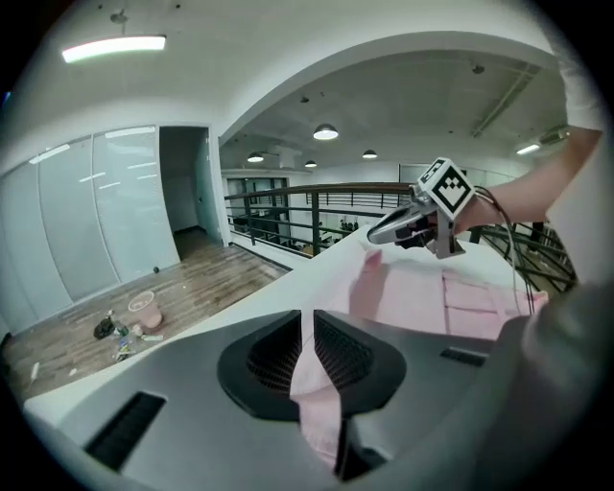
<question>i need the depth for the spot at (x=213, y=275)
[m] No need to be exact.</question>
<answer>1.7 metres</answer>
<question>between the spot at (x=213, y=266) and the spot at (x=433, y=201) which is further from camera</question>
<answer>The spot at (x=213, y=266)</answer>
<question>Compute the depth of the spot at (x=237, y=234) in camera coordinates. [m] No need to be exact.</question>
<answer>2.9 metres</answer>
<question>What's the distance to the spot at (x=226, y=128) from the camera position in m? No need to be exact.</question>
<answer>1.9 metres</answer>
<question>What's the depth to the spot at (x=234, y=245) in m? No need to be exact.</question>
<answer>2.6 metres</answer>
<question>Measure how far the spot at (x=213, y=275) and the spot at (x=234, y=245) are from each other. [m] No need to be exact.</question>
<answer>1.1 metres</answer>
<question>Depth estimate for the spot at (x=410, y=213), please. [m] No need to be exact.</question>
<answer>0.2 metres</answer>
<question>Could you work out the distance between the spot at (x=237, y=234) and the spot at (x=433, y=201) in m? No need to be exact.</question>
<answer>3.2 metres</answer>
